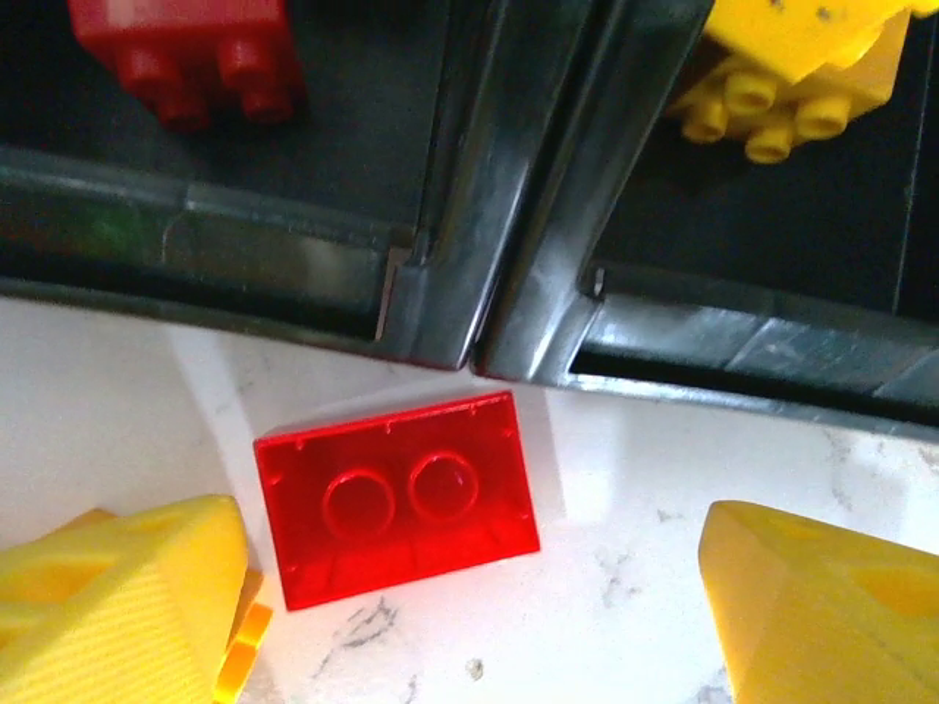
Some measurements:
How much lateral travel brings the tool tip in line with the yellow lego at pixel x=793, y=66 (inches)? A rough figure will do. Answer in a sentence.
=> The TCP must translate sideways to align with the yellow lego at pixel x=793, y=66, by 2 in to the right.
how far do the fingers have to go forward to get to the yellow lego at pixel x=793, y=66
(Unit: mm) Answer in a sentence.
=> The forward offset of the yellow lego at pixel x=793, y=66 from the gripper's fingertips along the gripper's pointing direction is 42 mm.
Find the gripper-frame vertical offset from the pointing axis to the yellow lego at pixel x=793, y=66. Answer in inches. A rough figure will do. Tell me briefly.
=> Go 3 in up.
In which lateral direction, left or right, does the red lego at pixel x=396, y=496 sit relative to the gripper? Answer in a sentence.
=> With the gripper as reference, the red lego at pixel x=396, y=496 sits to the left.
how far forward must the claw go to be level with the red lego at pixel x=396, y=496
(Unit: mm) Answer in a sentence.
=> The forward distance from the fingertips along the gripper's axis to the red lego at pixel x=396, y=496 is 12 mm.
